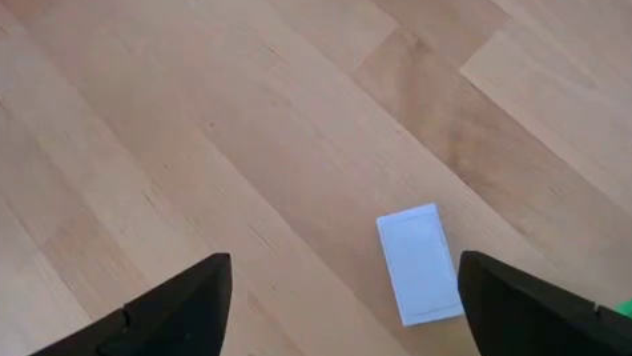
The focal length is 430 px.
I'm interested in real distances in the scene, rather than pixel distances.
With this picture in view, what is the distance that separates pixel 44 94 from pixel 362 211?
254mm

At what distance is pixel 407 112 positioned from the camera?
10.68 inches

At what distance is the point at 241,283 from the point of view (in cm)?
27.0

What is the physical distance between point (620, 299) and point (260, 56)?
0.850ft

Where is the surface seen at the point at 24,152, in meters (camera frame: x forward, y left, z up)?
(0.316, 0.217, 0.019)

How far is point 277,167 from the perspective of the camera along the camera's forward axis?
11.01 inches

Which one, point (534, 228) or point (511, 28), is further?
point (511, 28)

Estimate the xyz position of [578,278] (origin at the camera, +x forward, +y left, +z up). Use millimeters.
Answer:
(237, -145, -55)

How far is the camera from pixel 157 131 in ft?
0.98

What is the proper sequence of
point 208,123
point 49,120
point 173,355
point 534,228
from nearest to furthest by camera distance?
1. point 173,355
2. point 534,228
3. point 208,123
4. point 49,120

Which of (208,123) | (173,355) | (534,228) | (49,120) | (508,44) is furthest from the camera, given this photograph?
(49,120)

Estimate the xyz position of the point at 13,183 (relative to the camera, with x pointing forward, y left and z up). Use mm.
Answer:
(313, 223, -4)

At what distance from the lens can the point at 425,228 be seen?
241mm

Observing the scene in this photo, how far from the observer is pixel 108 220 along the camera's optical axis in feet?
0.96

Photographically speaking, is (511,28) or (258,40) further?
(258,40)

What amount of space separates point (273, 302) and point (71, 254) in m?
0.15

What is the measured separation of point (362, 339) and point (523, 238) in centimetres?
10.9

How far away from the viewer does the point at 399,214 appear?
0.24 m

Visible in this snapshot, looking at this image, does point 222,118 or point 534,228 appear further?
point 222,118

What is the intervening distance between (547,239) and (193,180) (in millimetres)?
220

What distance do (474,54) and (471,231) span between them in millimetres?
109

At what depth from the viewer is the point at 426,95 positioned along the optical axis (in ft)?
0.89

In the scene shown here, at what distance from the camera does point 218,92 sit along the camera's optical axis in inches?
11.69
